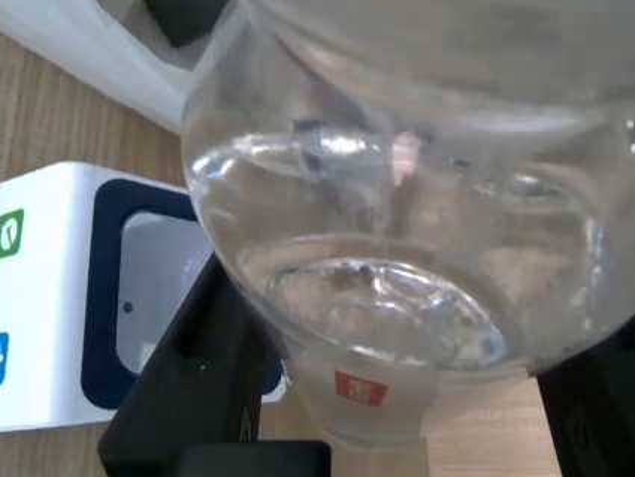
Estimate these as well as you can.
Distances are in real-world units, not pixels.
(1) Straight-line distance, pixel (622, 420) to pixel (96, 310)?
Solution: about 161 mm
(2) Straight-line distance, pixel (109, 331) to the scanner at pixel (93, 316)?
Solution: about 8 mm
(3) Straight-line distance, pixel (48, 3) to pixel (20, 331)?
Solution: about 117 mm
(4) Straight-line distance, pixel (41, 322) to pixel (178, 57)?
Solution: about 194 mm
(5) I'd like the distance from the camera to the scanner at pixel (93, 316).
Solution: about 173 mm
(6) At what distance from the camera does pixel (622, 420) appear?
Solution: about 69 mm
(7) Which is the far one, pixel (96, 310) or pixel (178, 57)?
Solution: pixel (178, 57)
